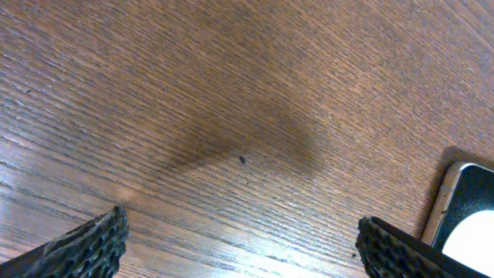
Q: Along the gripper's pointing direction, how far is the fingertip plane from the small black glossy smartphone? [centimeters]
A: 3.4 cm
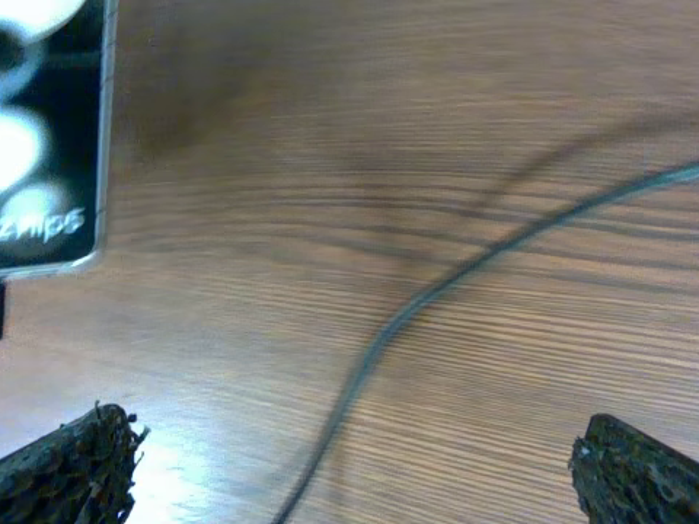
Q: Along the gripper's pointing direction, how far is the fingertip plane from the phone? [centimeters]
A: 10.4 cm
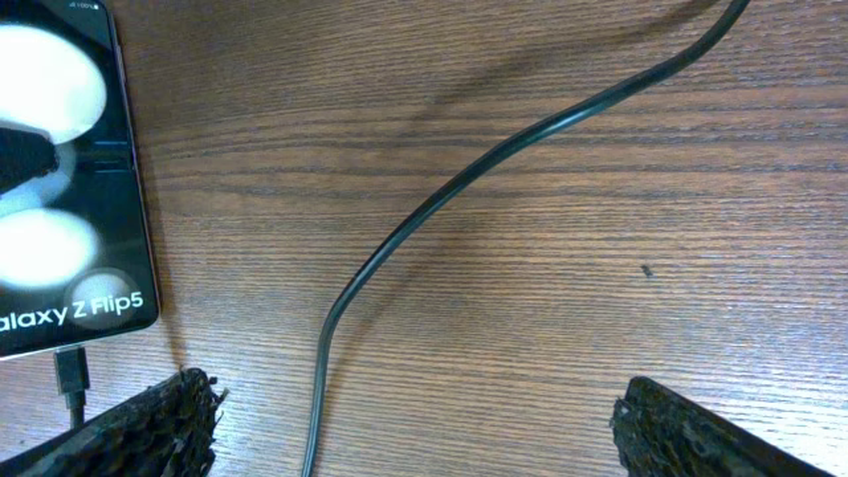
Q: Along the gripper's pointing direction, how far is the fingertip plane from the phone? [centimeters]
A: 9.5 cm
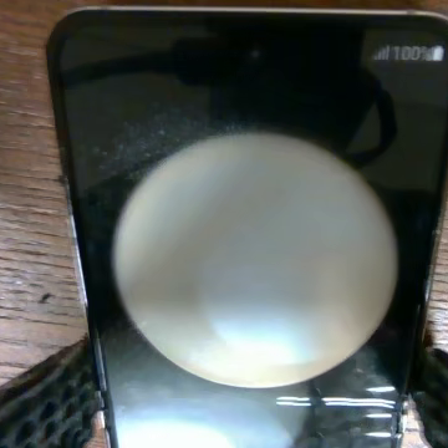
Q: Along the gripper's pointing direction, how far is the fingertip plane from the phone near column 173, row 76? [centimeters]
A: 0.7 cm
